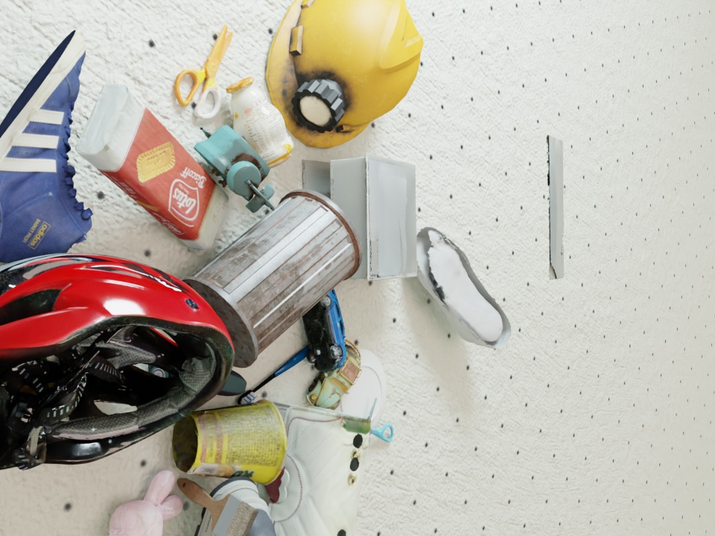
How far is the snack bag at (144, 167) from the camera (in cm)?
71.0
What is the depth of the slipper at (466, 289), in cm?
110.0
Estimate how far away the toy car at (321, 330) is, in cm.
90.8
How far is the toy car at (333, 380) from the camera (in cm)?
94.0
